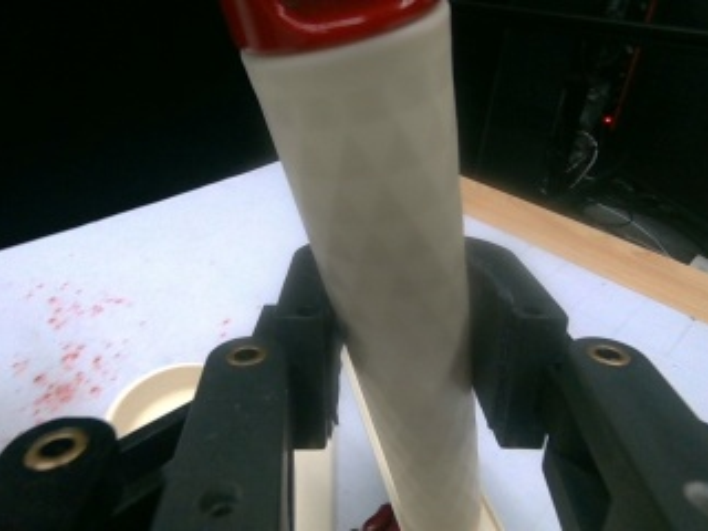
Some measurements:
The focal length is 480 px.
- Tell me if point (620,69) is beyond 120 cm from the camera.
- Yes
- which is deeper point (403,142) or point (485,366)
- Point (485,366)
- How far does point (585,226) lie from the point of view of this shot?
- ~43.6 cm
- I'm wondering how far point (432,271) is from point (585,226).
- ~41.4 cm
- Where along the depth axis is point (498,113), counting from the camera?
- ~127.0 cm
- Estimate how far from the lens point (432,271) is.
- ~7.5 cm
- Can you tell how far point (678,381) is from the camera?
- ~26.6 cm
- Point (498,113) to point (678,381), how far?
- ~112.6 cm
